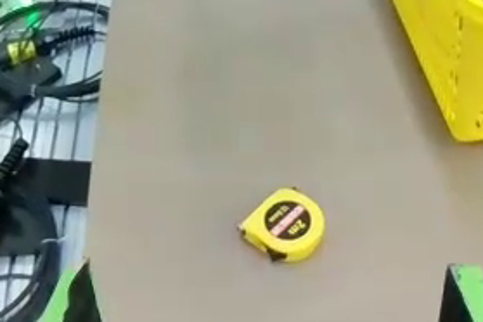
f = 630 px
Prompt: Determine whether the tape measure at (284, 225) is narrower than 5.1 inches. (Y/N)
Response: Y

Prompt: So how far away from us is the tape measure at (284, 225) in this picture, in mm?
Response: 513 millimeters

